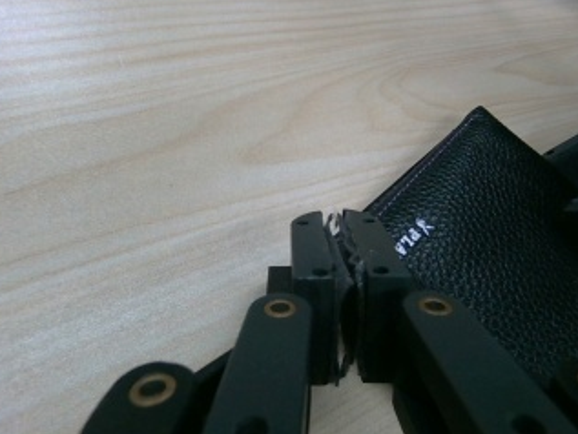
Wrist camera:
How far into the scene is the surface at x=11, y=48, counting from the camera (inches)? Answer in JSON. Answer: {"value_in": 5.2}
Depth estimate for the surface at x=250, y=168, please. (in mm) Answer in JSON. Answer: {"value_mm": 134}
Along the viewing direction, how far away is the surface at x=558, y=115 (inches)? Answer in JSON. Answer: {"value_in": 8.0}
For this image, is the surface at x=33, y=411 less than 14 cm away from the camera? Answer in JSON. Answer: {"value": true}
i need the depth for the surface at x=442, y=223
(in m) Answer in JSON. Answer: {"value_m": 0.121}
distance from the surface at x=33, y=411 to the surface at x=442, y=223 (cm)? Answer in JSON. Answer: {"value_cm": 11.6}
